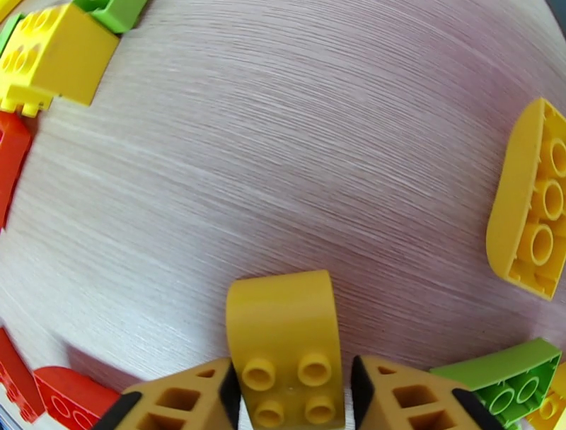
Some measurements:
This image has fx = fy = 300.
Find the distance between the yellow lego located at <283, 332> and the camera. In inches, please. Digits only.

3.1

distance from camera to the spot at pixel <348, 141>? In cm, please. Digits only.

9.1

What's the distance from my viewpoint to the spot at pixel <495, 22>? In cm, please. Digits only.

8.2

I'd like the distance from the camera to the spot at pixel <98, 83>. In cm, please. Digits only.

9.1

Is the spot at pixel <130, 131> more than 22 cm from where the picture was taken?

No

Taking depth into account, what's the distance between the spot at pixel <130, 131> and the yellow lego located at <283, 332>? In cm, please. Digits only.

8.6

